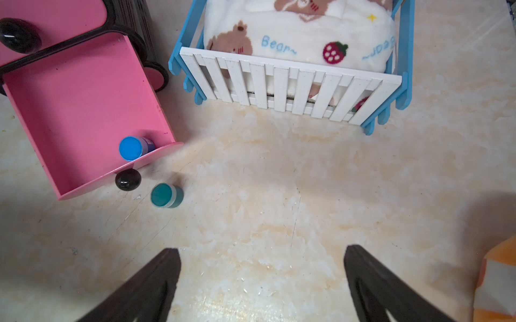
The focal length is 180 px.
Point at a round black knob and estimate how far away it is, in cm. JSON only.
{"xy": [128, 180], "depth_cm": 25.5}
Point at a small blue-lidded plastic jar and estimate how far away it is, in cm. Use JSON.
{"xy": [135, 146], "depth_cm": 25.0}
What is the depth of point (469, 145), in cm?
28.0
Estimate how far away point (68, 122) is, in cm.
26.9
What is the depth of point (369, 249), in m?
0.253
